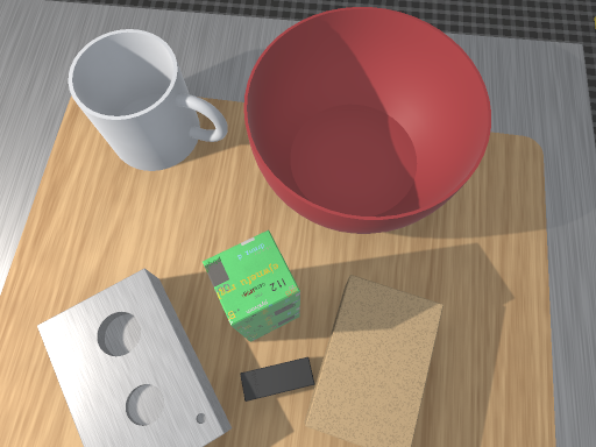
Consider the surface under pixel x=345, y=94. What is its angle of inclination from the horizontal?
~49°
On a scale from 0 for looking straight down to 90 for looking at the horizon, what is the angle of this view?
~19°
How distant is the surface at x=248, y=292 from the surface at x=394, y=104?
~10 inches
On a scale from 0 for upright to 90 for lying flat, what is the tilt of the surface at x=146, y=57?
~0°
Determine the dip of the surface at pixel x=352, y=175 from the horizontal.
~0°
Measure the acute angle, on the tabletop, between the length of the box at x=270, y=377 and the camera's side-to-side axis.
~13°
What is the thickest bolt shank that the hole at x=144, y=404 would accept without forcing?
~1 inch
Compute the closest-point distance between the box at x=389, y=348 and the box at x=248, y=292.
~1 inch
